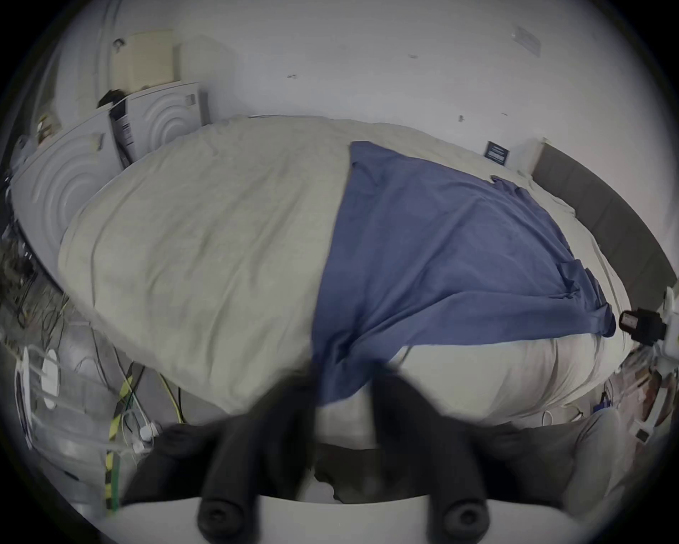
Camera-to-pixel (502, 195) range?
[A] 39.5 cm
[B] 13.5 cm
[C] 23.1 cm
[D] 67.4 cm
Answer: [A]
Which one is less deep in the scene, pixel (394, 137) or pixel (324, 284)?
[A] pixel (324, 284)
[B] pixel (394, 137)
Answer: [A]
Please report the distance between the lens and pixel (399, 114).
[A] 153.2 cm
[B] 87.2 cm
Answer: [B]
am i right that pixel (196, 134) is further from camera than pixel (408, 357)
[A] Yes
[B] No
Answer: [A]
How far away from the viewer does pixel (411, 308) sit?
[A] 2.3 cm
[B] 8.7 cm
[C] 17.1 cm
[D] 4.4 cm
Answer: [C]
